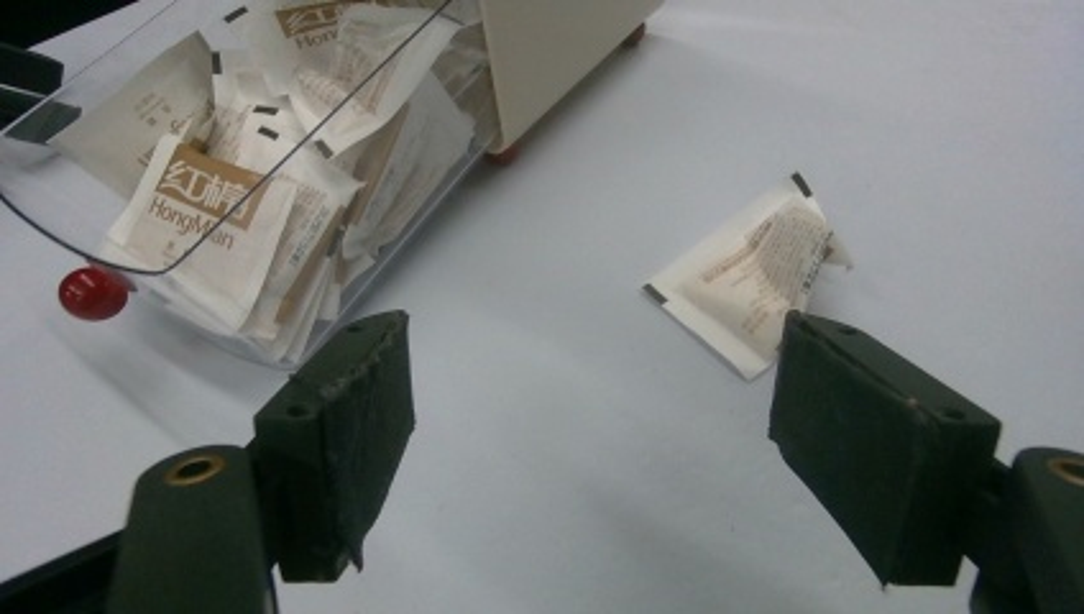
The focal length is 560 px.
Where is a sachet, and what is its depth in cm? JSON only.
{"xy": [747, 275], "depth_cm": 18.5}
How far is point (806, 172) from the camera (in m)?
0.225
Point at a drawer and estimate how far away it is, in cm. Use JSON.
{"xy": [256, 165], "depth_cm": 18.2}
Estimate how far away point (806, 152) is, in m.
0.233
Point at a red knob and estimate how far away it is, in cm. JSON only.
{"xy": [90, 292], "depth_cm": 17.0}
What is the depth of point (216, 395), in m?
0.183
